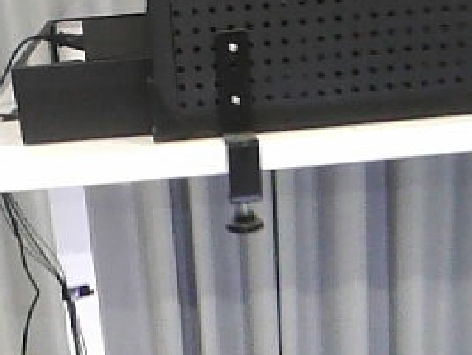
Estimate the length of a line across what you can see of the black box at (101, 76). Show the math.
True span ≈ 12.7 cm
Edge pixels: (14, 84), (150, 73)
Apparent span = sqrt((150 - 14)^2 + (84 - 73)^2) = 136 px
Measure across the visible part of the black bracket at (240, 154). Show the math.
True span ≈ 18.2 cm
Edge pixels: (230, 30), (247, 232)
Apparent span = sqrt((247 - 230)^2 + (232 - 30)^2) = 203 px
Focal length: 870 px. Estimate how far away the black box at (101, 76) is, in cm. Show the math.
Distance from the camera = focal length * true span / apparent span = 870 * 12.7 / 136 = 81.2 cm
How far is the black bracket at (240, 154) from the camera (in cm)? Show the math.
Distance from the camera = focal length * true span / apparent span = 870 * 18.2 / 203 = 78.0 cm
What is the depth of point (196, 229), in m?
1.561
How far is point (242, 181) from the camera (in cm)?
79.0
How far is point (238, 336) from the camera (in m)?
1.667
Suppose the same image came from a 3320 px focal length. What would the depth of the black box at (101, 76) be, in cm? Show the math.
Distance from the camera = focal length * true span / apparent span = 3320 * 12.7 / 136 = 310.0 cm
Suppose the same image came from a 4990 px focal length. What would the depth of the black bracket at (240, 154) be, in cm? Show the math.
Distance from the camera = focal length * true span / apparent span = 4990 * 18.2 / 203 = 447.4 cm
